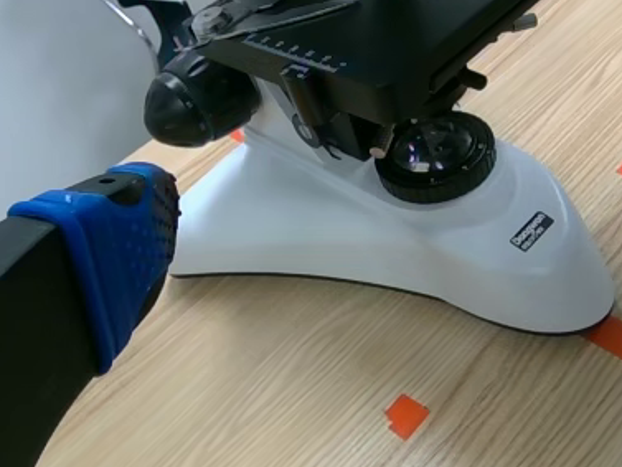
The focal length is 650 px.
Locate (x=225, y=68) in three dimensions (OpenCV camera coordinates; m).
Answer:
(-0.047, -0.092, 0.360)

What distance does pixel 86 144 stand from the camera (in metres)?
1.490

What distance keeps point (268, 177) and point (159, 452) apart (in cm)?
17.1

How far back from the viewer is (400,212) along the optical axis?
336 mm

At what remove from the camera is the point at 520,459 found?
0.300 meters

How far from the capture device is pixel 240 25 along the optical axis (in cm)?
28.3

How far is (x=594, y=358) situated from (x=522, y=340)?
37mm

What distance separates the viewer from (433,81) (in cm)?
22.7

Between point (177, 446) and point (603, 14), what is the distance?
1.519 ft

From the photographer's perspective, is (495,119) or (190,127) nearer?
(190,127)

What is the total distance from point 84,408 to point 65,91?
115.4cm

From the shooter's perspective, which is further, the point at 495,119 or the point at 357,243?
the point at 495,119

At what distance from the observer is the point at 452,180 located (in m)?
0.320

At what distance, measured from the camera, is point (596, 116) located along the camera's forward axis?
1.439 ft

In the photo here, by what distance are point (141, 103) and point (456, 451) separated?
4.622 feet

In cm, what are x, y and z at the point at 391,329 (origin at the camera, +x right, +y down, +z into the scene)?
(4.7, 5.5, 37.5)

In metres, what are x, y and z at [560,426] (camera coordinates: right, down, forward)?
(0.118, 0.091, 0.303)

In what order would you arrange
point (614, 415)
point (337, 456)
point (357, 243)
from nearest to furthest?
point (614, 415), point (337, 456), point (357, 243)

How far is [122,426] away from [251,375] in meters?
0.082

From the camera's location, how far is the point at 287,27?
26.9cm

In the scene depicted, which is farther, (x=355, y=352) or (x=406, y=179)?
(x=355, y=352)

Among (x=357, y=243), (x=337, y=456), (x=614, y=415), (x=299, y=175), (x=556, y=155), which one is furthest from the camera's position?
(x=556, y=155)

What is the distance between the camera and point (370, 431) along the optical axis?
0.337 m
